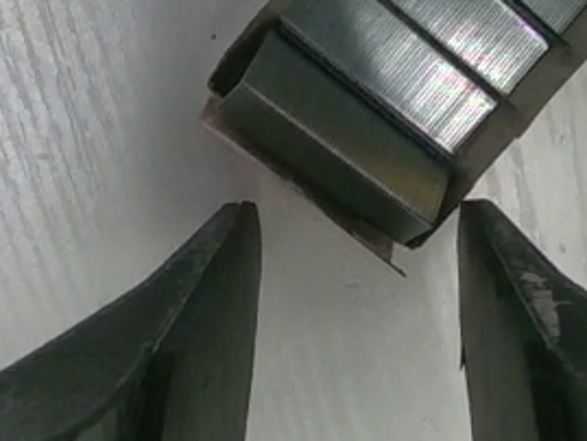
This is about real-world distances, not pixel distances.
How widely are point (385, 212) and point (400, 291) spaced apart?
20 millimetres

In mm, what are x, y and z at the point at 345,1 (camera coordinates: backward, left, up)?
(-142, -8, 34)

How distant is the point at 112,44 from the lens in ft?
0.47

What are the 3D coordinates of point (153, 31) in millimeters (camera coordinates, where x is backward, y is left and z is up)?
(-143, 21, 29)

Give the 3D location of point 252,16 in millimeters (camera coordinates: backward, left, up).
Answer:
(-143, 6, 31)

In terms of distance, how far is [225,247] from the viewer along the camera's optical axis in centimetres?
12.1

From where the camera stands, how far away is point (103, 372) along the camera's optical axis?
0.281 ft

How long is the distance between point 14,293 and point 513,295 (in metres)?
0.09

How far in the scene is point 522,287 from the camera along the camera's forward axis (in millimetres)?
103

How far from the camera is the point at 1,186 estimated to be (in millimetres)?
149

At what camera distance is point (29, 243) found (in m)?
0.15

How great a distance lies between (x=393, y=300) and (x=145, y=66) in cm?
5.7

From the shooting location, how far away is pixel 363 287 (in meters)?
0.16

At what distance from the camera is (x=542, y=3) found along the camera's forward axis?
0.461 ft

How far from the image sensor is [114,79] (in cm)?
14.5

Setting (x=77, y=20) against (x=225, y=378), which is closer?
(x=225, y=378)

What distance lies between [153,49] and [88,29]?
1.0cm

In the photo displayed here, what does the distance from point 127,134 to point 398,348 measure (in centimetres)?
5.8

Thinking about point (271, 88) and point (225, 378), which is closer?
point (225, 378)

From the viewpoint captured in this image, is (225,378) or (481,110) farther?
(481,110)

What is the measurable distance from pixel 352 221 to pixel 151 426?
0.08 metres
